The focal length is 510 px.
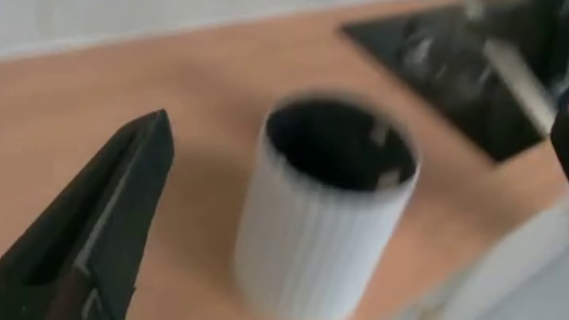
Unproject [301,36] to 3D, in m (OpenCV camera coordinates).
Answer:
(0.036, -0.238, 0.984)

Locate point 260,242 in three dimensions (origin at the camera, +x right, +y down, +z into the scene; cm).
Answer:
(-2.0, 7.6, 48.0)

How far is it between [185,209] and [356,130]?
0.25 metres

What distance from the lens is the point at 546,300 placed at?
5.336 ft

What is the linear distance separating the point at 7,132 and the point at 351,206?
0.48 m

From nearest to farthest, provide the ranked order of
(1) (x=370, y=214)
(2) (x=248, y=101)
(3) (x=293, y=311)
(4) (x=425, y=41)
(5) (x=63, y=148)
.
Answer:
(1) (x=370, y=214)
(3) (x=293, y=311)
(5) (x=63, y=148)
(2) (x=248, y=101)
(4) (x=425, y=41)

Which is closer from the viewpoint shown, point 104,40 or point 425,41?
point 104,40

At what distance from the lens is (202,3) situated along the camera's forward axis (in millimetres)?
911

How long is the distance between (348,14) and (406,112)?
0.32 meters

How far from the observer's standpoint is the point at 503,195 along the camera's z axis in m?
0.78

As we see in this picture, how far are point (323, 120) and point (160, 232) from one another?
24.0 cm

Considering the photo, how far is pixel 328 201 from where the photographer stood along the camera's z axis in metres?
0.40

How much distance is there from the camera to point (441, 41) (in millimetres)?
1082

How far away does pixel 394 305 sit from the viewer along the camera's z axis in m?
0.58

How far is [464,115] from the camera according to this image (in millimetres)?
909

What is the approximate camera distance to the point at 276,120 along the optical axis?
444mm

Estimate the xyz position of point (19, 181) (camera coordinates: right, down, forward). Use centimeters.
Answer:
(-30.1, 2.4, 61.0)

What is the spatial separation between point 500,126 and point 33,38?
0.79 metres

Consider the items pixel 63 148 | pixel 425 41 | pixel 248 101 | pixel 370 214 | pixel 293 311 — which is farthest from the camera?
pixel 425 41

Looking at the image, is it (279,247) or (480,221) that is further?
(480,221)

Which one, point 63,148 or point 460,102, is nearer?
point 63,148

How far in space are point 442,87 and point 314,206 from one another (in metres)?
0.64

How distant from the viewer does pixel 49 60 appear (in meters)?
0.78
